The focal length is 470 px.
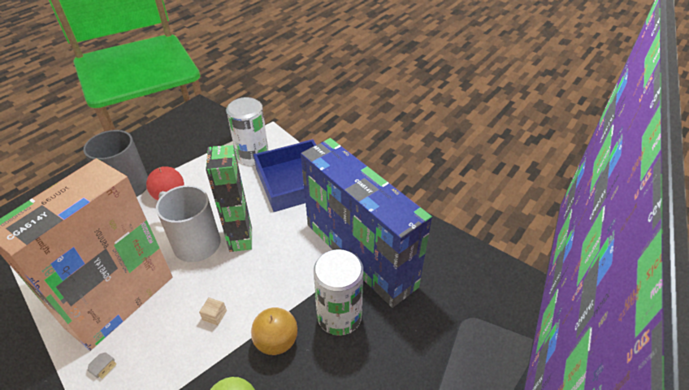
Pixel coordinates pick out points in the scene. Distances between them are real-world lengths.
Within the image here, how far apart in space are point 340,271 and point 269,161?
384mm

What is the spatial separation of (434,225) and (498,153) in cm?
156.2

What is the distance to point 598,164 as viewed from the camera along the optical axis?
1.569ft

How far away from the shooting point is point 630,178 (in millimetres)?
338

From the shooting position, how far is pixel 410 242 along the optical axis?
622 mm

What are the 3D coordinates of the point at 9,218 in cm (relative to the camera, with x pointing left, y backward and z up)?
(39.0, -54.8, -2.7)

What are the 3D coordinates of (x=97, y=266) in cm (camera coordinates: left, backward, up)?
(32.3, -61.5, -9.4)

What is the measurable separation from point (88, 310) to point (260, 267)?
0.816ft

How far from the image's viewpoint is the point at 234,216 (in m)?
0.730

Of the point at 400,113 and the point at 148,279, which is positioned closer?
the point at 148,279

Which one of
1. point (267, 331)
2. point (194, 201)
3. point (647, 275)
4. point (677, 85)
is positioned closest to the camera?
point (647, 275)

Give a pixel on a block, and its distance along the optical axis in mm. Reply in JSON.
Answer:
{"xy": [213, 311], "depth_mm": 680}

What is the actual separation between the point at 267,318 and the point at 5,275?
462 mm

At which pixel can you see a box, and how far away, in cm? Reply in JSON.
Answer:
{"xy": [366, 219], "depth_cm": 64.6}

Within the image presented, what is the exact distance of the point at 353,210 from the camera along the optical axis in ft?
2.178

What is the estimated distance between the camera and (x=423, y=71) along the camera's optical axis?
9.147 feet

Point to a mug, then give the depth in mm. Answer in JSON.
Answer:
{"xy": [121, 161], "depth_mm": 821}

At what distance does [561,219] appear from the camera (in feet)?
1.994

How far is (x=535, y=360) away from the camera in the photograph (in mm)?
476

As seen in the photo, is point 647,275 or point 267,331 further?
point 267,331

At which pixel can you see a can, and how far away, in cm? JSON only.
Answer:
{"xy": [247, 128], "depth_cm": 87.3}
